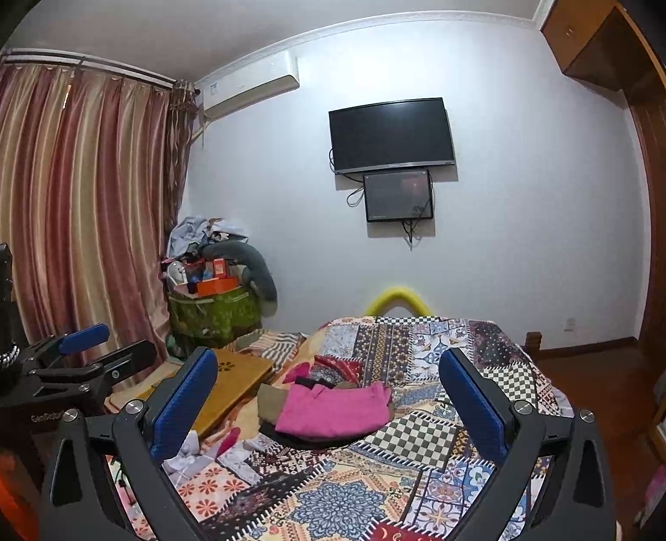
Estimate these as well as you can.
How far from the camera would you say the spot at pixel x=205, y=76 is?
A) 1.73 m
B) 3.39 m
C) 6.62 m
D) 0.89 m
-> A
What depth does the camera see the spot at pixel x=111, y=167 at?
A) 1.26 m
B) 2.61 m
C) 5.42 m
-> A
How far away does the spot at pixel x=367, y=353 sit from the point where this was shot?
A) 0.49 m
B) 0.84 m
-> B
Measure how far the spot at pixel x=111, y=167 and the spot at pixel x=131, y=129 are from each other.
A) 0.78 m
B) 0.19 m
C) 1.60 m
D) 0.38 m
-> D
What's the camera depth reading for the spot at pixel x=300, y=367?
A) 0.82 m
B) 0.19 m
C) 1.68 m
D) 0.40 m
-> A
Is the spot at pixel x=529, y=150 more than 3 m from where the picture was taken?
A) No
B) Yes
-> A
